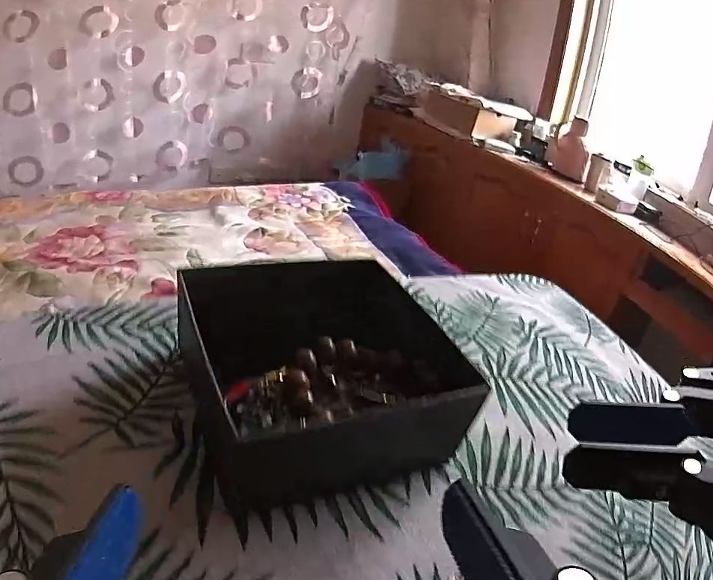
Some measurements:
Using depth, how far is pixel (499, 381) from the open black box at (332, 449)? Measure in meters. 0.178 m
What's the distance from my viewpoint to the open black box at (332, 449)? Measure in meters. 0.178 m
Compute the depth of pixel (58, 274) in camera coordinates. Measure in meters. 0.795 m
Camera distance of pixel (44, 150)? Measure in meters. 1.542 m
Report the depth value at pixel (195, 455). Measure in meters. 0.204 m
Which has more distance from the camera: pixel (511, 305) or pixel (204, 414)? pixel (511, 305)
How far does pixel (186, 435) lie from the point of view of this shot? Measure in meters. 0.213 m
